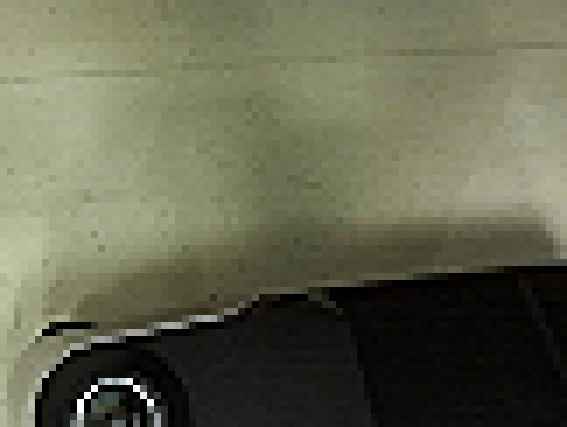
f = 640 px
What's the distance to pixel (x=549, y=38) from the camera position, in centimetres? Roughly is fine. 97
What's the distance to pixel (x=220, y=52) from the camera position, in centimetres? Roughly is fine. 80
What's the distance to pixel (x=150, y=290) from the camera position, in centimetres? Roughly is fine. 70
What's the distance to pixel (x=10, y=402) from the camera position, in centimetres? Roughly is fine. 63
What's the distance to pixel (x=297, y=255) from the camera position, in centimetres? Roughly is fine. 77
